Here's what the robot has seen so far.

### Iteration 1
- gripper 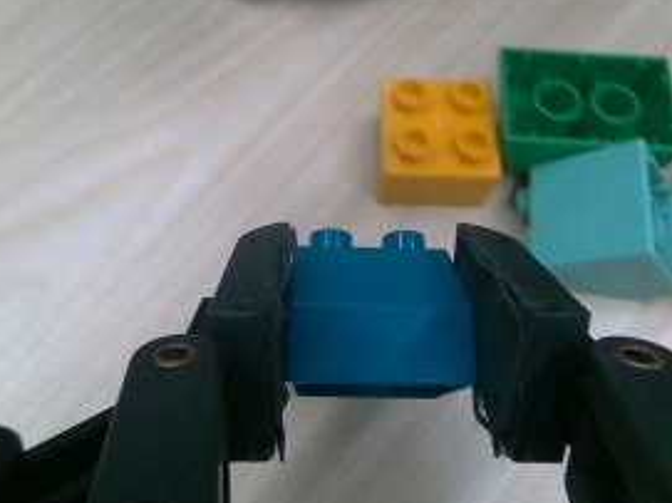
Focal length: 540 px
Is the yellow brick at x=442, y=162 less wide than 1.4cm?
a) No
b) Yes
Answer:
a) No
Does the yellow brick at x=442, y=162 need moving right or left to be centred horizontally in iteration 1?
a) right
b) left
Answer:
b) left

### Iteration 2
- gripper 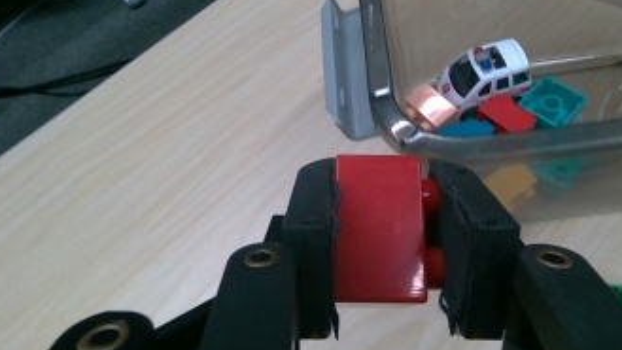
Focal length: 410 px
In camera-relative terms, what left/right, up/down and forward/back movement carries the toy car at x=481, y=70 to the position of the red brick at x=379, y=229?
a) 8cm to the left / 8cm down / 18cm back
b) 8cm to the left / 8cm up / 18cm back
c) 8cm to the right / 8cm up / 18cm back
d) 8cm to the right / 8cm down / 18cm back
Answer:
a) 8cm to the left / 8cm down / 18cm back
